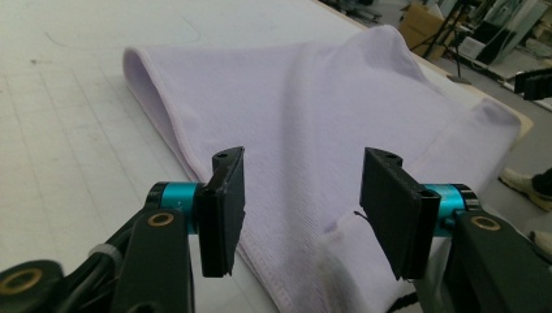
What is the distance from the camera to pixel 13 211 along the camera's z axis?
132 millimetres

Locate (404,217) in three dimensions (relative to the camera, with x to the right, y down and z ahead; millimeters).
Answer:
(34, 16, 76)

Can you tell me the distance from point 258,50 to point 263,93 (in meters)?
0.070

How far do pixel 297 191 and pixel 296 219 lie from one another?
0.85 inches

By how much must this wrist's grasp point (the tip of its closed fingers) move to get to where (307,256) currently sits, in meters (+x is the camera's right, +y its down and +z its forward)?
(0.006, 0.043, 0.028)

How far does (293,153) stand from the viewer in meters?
0.205

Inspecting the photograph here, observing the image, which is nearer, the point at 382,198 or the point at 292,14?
the point at 382,198

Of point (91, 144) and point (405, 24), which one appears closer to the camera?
point (91, 144)

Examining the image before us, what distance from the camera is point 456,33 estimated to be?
2672mm

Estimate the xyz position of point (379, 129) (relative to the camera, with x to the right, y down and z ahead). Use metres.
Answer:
(0.098, -0.025, 0.267)

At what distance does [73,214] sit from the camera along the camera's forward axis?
0.139 meters

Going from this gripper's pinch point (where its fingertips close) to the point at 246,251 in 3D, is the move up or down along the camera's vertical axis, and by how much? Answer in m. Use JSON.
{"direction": "down", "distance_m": 0.042}

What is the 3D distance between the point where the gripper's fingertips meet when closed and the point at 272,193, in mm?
68

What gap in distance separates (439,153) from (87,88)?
289mm

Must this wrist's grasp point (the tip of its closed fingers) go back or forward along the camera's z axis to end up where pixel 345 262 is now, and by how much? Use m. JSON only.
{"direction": "forward", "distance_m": 0.018}

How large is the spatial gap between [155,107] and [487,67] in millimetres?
3499

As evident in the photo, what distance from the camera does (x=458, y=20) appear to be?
2445mm

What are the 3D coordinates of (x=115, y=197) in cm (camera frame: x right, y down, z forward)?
(-8.7, 2.2, 15.1)

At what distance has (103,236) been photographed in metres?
0.135

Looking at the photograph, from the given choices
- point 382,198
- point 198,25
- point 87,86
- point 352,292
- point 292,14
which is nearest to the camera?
point 382,198

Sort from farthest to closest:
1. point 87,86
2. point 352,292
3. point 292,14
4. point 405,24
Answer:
1. point 405,24
2. point 292,14
3. point 87,86
4. point 352,292

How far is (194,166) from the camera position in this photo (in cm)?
17.4

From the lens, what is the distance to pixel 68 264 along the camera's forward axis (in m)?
0.123

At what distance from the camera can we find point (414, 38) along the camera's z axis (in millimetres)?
2622

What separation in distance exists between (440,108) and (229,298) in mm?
317

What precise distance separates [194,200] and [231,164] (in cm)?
1.7

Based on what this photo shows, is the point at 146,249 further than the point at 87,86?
No
